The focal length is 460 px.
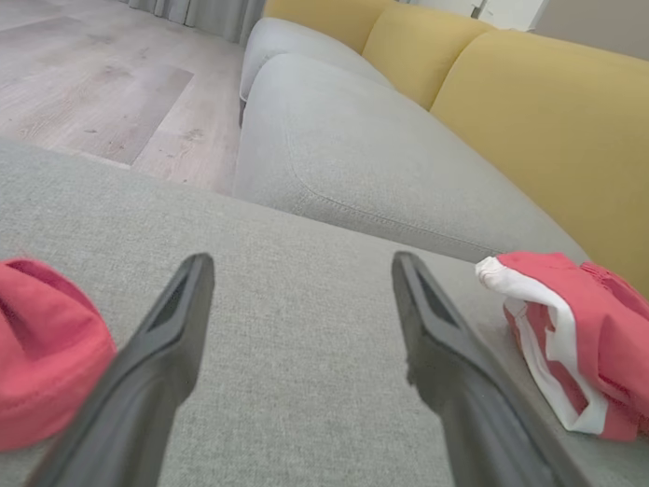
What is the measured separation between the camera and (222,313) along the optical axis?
24.3 cm

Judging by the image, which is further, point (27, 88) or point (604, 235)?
point (27, 88)

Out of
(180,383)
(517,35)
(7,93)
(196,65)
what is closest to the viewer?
(180,383)

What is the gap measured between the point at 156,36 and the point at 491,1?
5.844ft

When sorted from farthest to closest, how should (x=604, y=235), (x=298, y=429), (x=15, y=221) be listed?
(x=604, y=235)
(x=15, y=221)
(x=298, y=429)

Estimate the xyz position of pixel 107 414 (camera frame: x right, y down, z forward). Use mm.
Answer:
(-32, 25, 65)

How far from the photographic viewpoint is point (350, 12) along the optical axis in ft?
8.249

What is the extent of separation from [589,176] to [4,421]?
0.973m

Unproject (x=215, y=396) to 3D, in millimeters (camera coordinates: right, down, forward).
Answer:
(-47, 67, 198)

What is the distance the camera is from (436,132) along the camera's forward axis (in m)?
1.109

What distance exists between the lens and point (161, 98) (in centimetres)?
167.0

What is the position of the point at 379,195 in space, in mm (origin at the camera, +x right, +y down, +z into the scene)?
(73, -64, 616)

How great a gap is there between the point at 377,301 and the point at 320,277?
4.2cm

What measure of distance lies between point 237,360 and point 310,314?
0.063 m

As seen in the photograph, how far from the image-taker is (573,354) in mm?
250

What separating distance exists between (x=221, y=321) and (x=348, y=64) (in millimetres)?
1621

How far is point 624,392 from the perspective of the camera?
25.5cm

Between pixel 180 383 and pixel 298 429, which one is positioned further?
pixel 298 429

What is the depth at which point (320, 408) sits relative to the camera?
214 mm

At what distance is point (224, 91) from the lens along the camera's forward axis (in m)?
2.048

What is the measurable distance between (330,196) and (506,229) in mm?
280

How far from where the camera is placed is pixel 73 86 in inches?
56.72

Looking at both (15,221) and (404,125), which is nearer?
(15,221)
